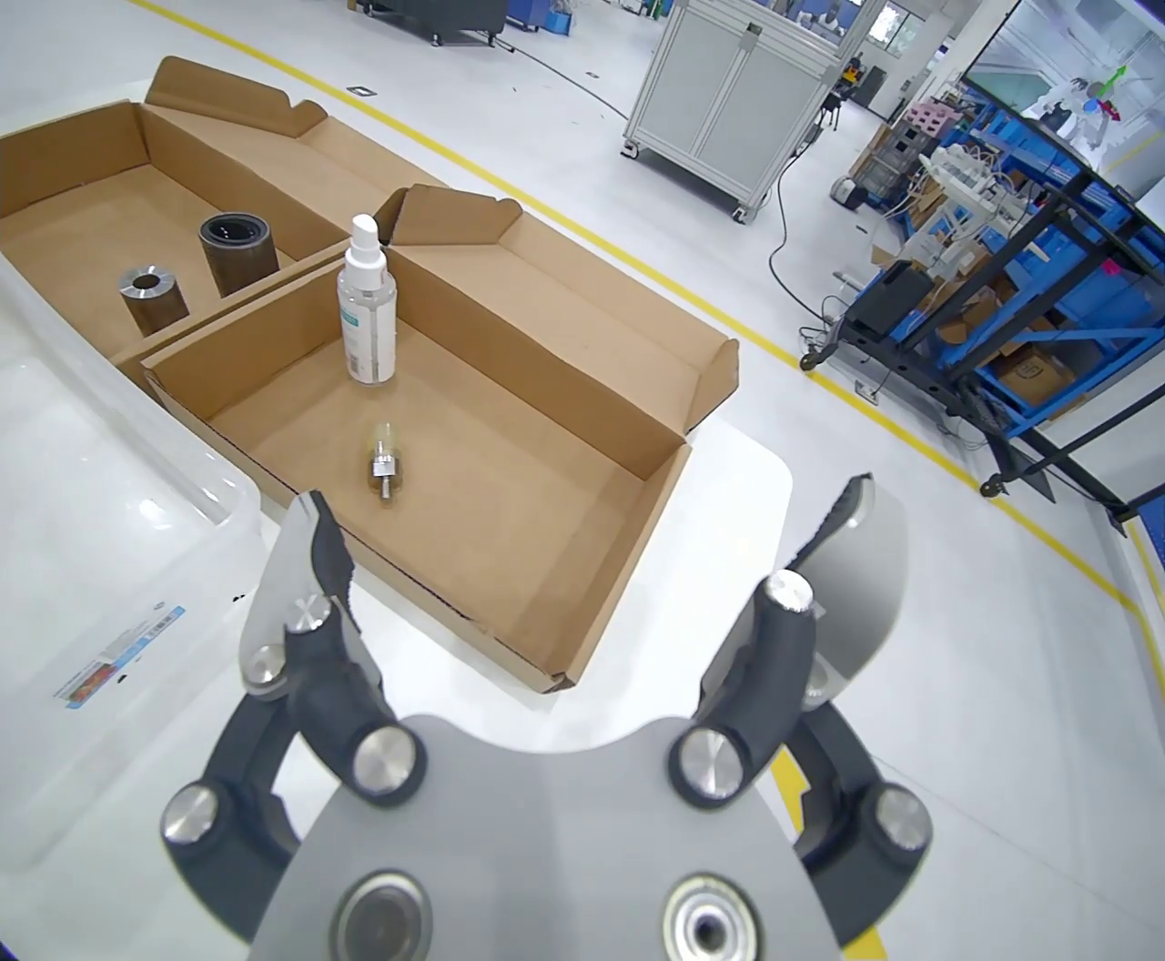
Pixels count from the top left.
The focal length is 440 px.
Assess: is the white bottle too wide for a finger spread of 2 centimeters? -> yes
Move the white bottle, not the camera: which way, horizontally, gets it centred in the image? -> right
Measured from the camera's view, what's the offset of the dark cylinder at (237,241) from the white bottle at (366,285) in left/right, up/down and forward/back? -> left: 11.8 centimeters, up: 5.0 centimeters, forward: 2.9 centimeters
